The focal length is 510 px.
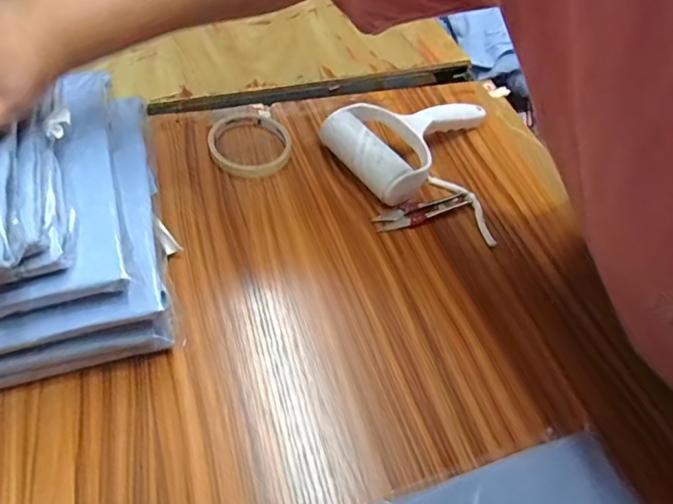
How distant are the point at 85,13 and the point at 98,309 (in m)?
0.192

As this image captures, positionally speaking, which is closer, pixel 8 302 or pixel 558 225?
pixel 8 302

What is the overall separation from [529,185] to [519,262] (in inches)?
4.15

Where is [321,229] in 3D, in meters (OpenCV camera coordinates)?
(-0.014, -0.021, 0.480)

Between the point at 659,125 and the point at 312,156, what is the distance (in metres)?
0.343

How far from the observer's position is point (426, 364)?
39.7cm

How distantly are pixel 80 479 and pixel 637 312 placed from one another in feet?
1.212

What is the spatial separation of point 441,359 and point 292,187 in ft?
0.731

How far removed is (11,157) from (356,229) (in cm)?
27.6

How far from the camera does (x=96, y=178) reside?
37.5cm

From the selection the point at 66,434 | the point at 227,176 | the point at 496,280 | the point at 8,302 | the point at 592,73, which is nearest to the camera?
the point at 592,73

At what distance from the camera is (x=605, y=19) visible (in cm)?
25.0

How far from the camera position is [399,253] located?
0.463 m

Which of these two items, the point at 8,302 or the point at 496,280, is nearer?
the point at 8,302

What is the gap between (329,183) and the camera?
1.701 feet

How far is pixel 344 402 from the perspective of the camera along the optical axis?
1.229 ft

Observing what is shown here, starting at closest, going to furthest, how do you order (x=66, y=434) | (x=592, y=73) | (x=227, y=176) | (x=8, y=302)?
(x=592, y=73), (x=8, y=302), (x=66, y=434), (x=227, y=176)

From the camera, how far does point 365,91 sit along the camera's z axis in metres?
0.616

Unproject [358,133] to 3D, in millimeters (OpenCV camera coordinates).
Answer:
(22, -116, 499)

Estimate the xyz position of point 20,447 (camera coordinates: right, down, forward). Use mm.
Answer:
(-208, 129, 338)

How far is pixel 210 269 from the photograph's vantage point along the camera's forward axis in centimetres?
44.3

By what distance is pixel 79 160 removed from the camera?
37.6cm

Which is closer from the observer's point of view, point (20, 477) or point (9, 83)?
point (9, 83)
